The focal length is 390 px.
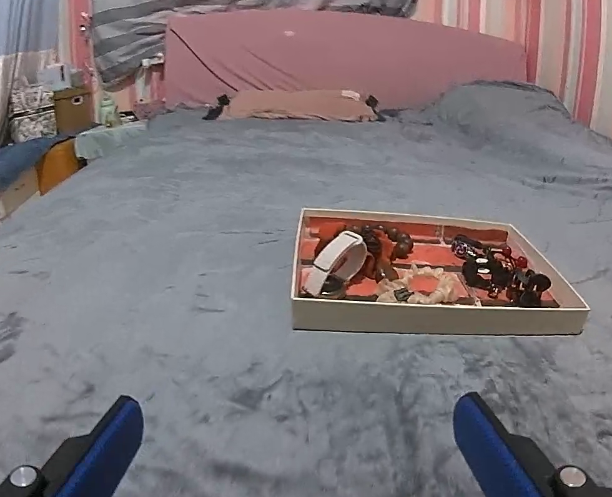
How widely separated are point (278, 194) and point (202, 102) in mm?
1423

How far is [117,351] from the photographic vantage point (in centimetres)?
31.5

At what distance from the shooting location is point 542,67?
5.529 feet

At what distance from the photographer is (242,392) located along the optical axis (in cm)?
28.6

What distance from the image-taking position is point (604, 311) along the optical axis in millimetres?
389

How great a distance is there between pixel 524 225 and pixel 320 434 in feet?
1.945

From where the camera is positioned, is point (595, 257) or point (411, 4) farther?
point (411, 4)

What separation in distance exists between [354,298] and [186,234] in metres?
0.272

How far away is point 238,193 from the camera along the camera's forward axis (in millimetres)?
707

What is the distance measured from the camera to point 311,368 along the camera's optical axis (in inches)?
12.26

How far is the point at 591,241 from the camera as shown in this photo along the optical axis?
56.9 cm

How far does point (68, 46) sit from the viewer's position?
1773mm

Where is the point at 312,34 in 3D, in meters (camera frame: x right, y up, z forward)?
(0.039, 1.110, 1.774)

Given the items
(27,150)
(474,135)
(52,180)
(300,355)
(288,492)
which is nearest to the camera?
(288,492)

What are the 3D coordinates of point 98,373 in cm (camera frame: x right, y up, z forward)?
(-18.1, -10.6, 28.7)

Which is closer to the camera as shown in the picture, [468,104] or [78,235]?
[78,235]

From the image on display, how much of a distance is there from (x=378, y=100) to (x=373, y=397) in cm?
185.3

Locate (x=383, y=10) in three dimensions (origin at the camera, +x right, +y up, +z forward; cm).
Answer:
(41.8, 129.7, 176.8)

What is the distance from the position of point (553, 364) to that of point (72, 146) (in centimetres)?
210.6

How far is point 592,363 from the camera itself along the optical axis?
310 millimetres

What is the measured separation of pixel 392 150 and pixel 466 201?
16.09 inches

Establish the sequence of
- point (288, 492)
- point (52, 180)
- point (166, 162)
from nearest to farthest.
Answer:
point (288, 492)
point (166, 162)
point (52, 180)
